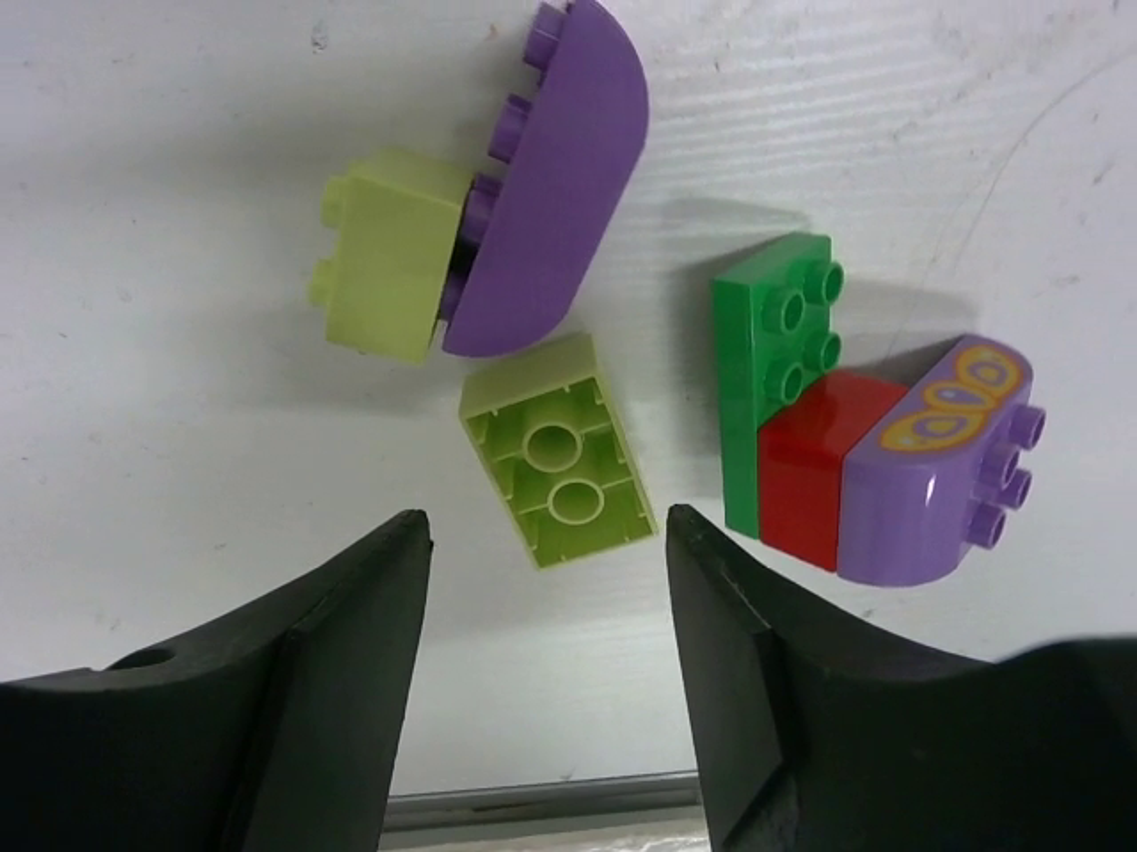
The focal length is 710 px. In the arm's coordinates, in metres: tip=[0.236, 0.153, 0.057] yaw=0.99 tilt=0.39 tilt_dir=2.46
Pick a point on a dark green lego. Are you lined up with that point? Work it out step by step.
Dark green lego: at (775, 345)
Where the gripper would land: (547, 491)
Offset right in the image ≈ 0.048 m
Offset up in the image ≈ 0.035 m
Image right, in the arm's axes = (cos(yaw), sin(yaw)) = (cos(0.99), sin(0.99)) = (0.549, 0.836)
Image up, in the arm's axes = (-sin(yaw), cos(yaw)) = (-0.836, 0.549)
Move = offset right × image right + offset up × image up = 0.048 × (0.549, 0.836) + 0.035 × (-0.836, 0.549) = (-0.003, 0.059) m
Goal = tip + move = (0.236, 0.153) + (-0.003, 0.059) = (0.233, 0.212) m
Length of the move = √((-0.003)² + 0.059²) = 0.059 m
Lined up (within 0.02 m)? 0.059 ≥ 0.02, so no
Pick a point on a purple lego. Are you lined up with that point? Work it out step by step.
Purple lego: at (933, 480)
Where the gripper would land: (547, 491)
Offset right in the image ≈ 0.073 m
Offset up in the image ≈ 0.016 m
Image right, in the arm's axes = (cos(yaw), sin(yaw)) = (cos(0.99), sin(0.99)) = (0.549, 0.836)
Image up, in the arm's axes = (-sin(yaw), cos(yaw)) = (-0.836, 0.549)
Move = offset right × image right + offset up × image up = 0.073 × (0.549, 0.836) + 0.016 × (-0.836, 0.549) = (0.027, 0.070) m
Goal = tip + move = (0.236, 0.153) + (0.027, 0.070) = (0.263, 0.223) m
Length of the move = √(0.027² + 0.070²) = 0.075 m
Lined up (within 0.02 m)? 0.075 ≥ 0.02, so no
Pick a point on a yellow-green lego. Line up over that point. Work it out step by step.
Yellow-green lego: at (539, 416)
Where the gripper would land: (547, 491)
Offset right in the image ≈ -0.001 m
Offset up in the image ≈ 0.020 m
Image right, in the arm's axes = (cos(yaw), sin(yaw)) = (cos(0.99), sin(0.99)) = (0.549, 0.836)
Image up, in the arm's axes = (-sin(yaw), cos(yaw)) = (-0.836, 0.549)
Move = offset right × image right + offset up × image up = -0.001 × (0.549, 0.836) + 0.020 × (-0.836, 0.549) = (-0.017, 0.010) m
Goal = tip + move = (0.236, 0.153) + (-0.017, 0.010) = (0.219, 0.163) m
Length of the move = √((-0.017)² + 0.010²) = 0.01972 m
Lined up before the move (within 0.02 m)? 0.01972 < 0.02, so yes
